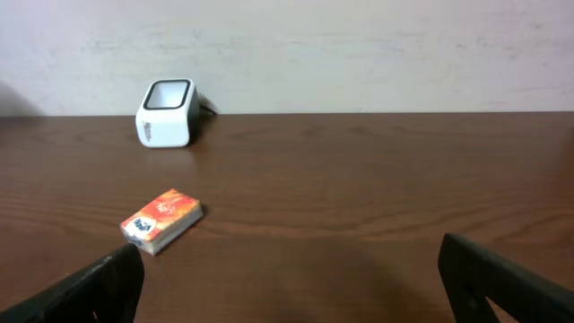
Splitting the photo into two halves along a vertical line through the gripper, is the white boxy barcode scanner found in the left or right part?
left

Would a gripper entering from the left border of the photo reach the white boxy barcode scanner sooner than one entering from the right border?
yes

